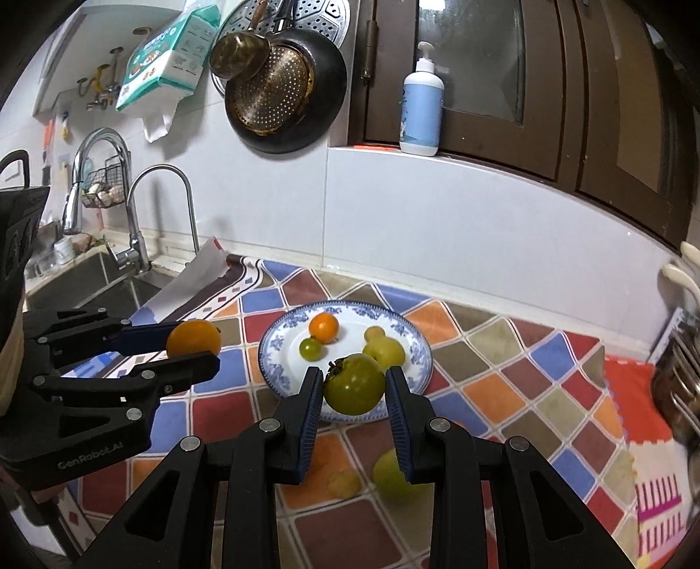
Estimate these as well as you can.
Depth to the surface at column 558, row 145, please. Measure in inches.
Approximately 11.4in.
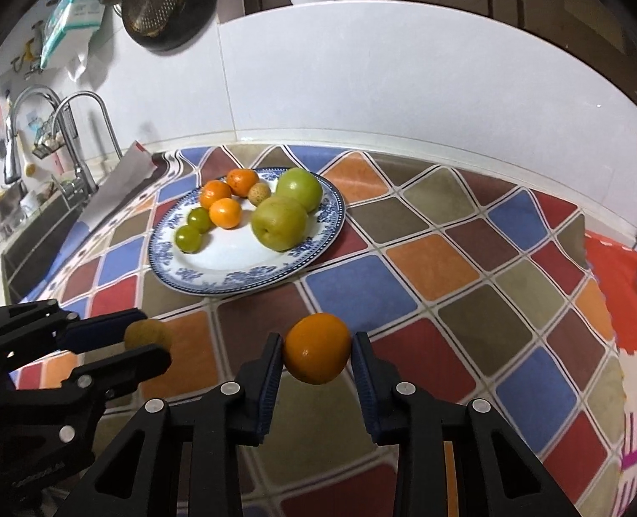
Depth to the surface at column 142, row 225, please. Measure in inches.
Approximately 11.8in.
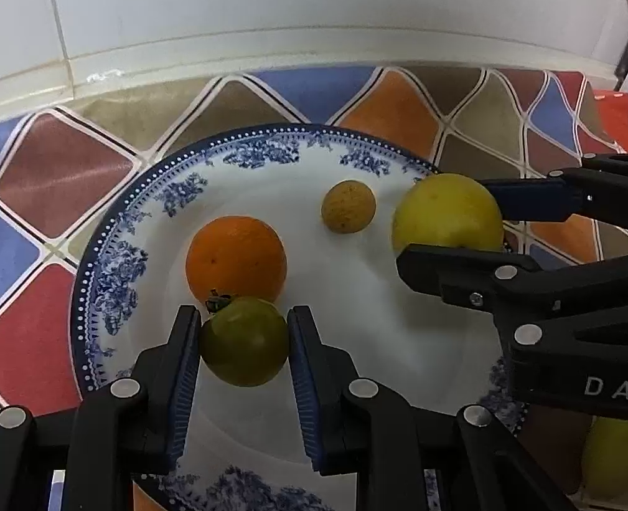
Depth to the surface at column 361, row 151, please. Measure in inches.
Approximately 8.8in.
